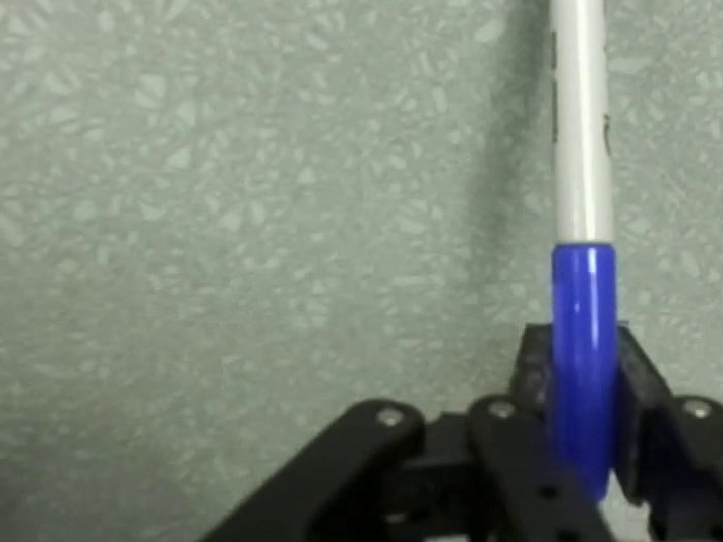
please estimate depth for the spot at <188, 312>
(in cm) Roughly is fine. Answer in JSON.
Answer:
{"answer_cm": 21}
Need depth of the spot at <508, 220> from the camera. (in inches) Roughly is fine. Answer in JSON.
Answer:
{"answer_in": 8}
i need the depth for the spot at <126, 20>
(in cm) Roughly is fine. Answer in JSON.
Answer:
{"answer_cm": 17}
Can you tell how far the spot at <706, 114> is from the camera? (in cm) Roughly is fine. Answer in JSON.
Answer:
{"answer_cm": 18}
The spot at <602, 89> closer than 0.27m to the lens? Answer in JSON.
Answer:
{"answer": true}
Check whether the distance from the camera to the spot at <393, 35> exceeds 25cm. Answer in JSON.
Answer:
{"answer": false}
